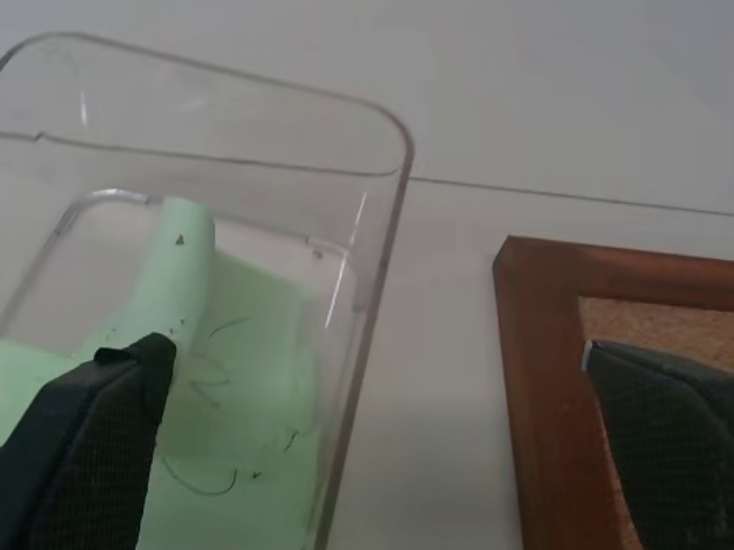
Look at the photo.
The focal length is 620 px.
Q: Estimate the camera's range to the point at (633, 438).
A: The camera is 9.0 cm from the point at (633, 438).
Q: The point at (627, 384) is how far from the camera?
A: Approximately 9.2 cm.
Q: Need depth of the point at (240, 516) from the camera.
A: 13.5 cm.
Q: Which one is more in the foreground, the point at (674, 259) or the point at (535, 430)?
A: It looks like the point at (535, 430) is nearer.
Q: Camera distance of the point at (711, 290)?
A: Roughly 19.3 cm from the viewpoint.
